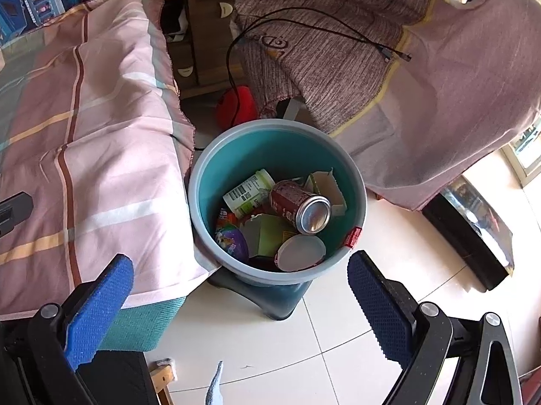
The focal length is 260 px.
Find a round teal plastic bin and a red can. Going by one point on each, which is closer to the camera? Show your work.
Round teal plastic bin: pixel (281, 146), depth ≈ 42.5 cm
Red can: pixel (307, 210), depth ≈ 33.3 cm
Depths: 33.3 < 42.5
Answer: red can
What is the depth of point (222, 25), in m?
0.645
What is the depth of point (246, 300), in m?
0.662
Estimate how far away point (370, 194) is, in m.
0.830
